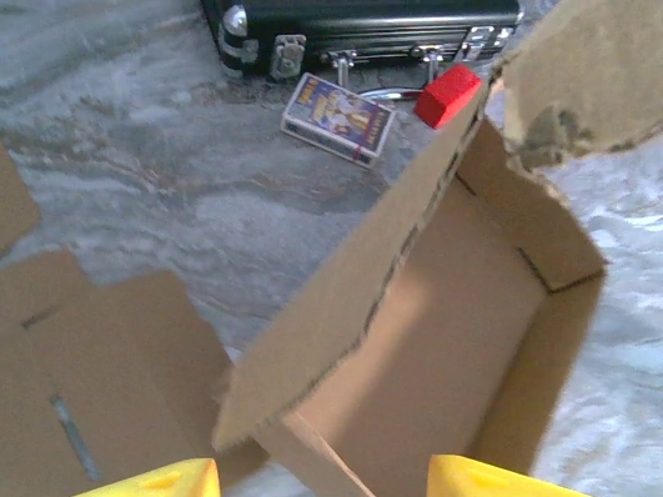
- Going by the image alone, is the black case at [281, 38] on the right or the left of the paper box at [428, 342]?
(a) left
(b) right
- (a) left
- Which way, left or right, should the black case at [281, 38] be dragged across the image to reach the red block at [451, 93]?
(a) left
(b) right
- (b) right
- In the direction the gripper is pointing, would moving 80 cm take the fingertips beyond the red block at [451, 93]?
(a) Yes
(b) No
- (a) Yes
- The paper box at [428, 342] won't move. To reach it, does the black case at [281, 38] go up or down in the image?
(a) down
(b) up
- (a) down
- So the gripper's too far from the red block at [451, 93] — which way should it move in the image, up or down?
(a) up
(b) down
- (a) up
